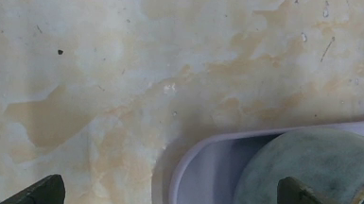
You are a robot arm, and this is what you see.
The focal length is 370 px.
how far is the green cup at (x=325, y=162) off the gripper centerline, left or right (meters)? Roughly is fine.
Around 0.07m to the right.
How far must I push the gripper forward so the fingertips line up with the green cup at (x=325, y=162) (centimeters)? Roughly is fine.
2cm from the fingertips.
